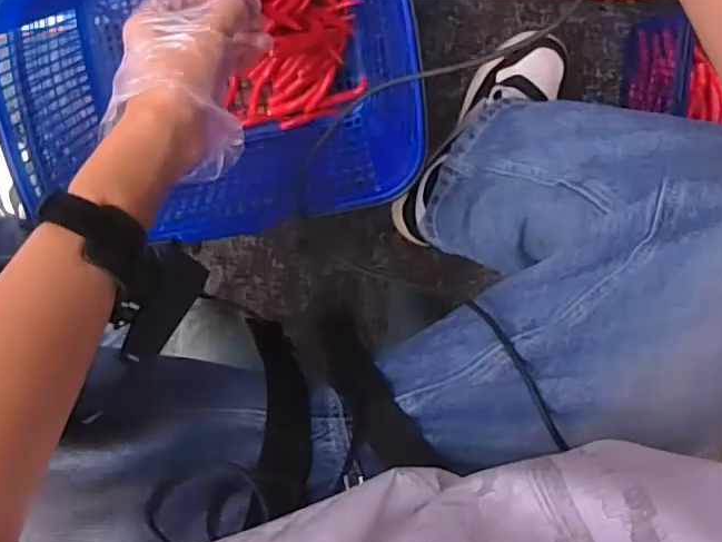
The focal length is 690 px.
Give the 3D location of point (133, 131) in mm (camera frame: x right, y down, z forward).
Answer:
(-128, -76, 362)

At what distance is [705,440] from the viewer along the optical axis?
376 millimetres

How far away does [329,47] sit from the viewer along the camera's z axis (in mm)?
597

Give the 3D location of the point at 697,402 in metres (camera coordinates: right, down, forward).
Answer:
(0.202, 0.083, 0.373)

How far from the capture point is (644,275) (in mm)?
410

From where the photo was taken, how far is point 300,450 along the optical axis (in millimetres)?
450

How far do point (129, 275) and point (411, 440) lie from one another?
0.23 m

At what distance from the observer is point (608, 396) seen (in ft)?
1.32

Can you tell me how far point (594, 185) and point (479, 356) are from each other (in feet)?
0.48

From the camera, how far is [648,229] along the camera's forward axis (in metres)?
0.39

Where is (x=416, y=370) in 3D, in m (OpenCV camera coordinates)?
(0.040, 0.071, 0.487)

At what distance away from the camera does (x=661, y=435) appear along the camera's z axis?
15.25 inches

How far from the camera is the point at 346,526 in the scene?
1.022ft

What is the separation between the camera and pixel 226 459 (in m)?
0.42

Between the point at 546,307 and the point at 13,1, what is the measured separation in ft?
1.53
